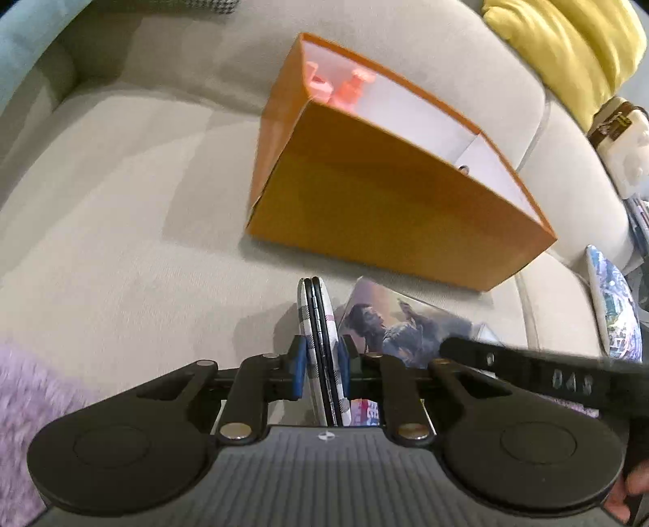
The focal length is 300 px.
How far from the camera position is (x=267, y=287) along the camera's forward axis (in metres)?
0.22

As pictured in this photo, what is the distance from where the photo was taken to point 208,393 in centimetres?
8.2

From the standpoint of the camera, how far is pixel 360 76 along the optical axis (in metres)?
0.28

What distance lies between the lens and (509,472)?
0.04m

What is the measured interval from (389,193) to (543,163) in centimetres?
47.3

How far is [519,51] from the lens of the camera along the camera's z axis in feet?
1.07

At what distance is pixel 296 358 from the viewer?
0.11 m

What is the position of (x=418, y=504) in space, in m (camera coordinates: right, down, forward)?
(0.016, 0.041, 0.040)

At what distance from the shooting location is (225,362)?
0.586ft

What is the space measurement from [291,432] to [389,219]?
0.18 metres

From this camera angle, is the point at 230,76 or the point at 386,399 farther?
the point at 230,76

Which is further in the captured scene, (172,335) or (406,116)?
(406,116)

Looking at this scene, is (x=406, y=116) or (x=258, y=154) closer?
(x=258, y=154)

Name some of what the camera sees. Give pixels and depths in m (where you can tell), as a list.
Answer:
- plaid case (319,308): 0.153 m
- yellow cushion (568,49)
- beige sofa (122,203): 0.191 m
- orange cardboard box (385,211): 0.209 m
- purple fleecy blanket (24,405)

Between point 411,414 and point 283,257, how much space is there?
183 millimetres

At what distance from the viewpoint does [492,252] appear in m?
0.26

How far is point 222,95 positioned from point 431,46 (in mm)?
276

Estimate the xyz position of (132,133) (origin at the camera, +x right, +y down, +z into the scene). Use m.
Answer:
(-0.184, -0.131, 0.225)
